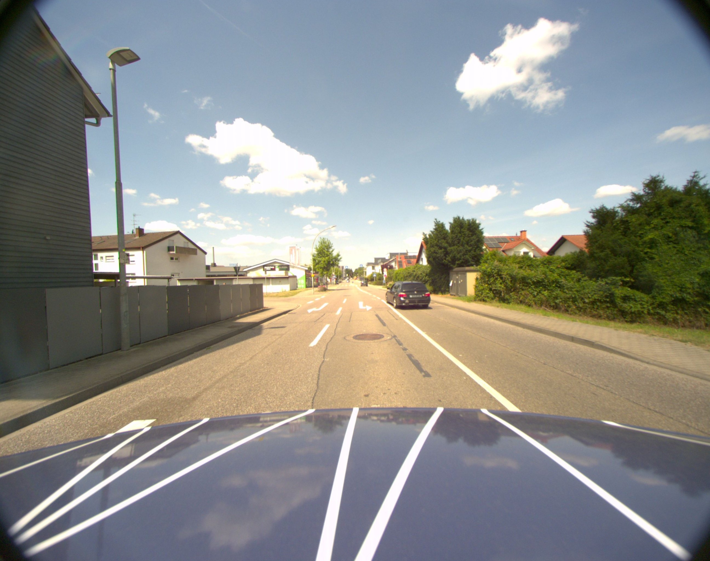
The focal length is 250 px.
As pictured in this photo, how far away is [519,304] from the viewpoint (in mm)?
13775

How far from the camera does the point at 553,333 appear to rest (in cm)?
689

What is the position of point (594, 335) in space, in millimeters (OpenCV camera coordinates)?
(6146, 1349, 6425)

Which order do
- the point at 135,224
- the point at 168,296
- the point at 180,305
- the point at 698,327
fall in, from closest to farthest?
1. the point at 168,296
2. the point at 180,305
3. the point at 698,327
4. the point at 135,224

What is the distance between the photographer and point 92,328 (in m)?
5.11

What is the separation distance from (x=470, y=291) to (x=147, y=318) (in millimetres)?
17406

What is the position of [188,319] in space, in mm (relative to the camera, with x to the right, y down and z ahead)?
(-5352, 1160, 7948)

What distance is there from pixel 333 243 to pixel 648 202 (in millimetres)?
32555

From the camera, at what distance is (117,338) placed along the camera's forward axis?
551cm

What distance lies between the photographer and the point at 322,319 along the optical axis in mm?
11277

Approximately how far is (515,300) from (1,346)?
17040 mm

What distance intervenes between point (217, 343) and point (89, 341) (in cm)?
249

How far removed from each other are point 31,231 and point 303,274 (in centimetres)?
4595

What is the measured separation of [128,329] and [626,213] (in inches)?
915

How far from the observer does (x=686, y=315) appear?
12033mm

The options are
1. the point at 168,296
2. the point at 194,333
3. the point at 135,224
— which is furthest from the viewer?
the point at 135,224

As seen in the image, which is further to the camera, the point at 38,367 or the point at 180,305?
the point at 180,305

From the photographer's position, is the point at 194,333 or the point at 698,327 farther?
the point at 698,327

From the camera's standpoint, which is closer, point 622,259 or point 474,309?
point 474,309

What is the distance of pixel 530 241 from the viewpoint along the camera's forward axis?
3980 cm

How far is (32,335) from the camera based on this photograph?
4.16 meters

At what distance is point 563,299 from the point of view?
43.8 ft

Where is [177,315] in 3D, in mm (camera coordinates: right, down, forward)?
(-5382, 976, 7499)
